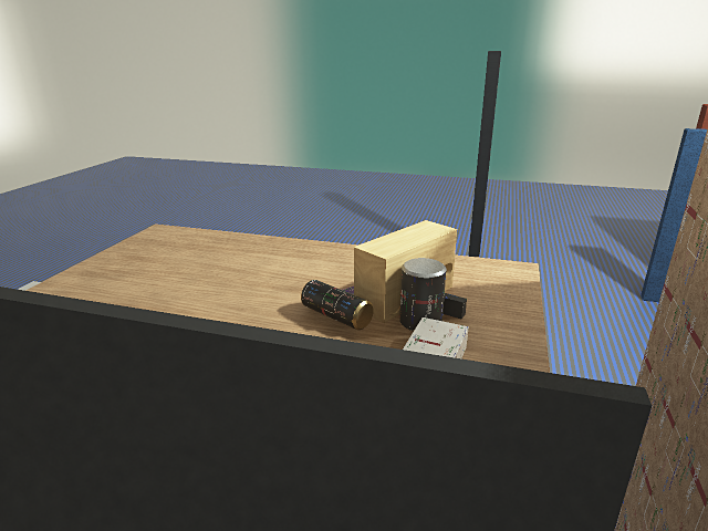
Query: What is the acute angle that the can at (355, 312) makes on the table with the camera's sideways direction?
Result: 41°.
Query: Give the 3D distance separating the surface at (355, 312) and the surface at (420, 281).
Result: 5 inches.
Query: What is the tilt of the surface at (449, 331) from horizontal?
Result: 0°.
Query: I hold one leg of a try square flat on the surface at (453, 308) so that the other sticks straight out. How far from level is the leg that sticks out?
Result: 0°.
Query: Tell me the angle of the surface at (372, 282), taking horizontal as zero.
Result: 90°.
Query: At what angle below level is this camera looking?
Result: 24°.
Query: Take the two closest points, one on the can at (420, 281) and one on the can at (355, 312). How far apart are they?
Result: 2 inches.
